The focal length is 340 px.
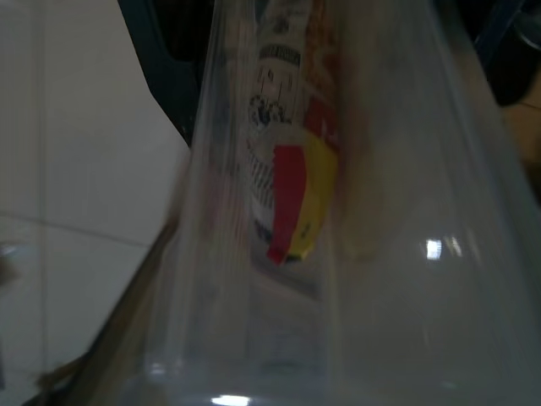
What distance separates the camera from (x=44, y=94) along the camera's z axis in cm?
45.4

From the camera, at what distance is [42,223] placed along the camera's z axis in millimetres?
543

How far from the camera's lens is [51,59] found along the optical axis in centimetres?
43.3

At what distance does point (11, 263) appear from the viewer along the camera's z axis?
1.869 ft
